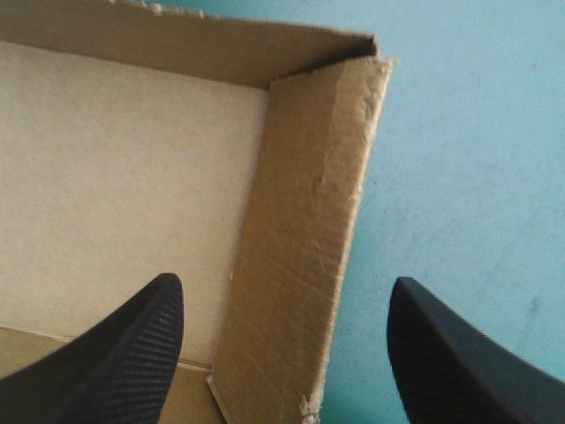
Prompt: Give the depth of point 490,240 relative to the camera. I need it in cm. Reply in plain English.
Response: 26.2 centimeters.

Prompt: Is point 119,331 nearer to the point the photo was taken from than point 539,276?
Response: Yes.

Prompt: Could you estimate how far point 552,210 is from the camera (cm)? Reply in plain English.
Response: That's 26.1 centimeters.

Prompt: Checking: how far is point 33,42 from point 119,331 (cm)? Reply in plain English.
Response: 22.1 centimeters or so.

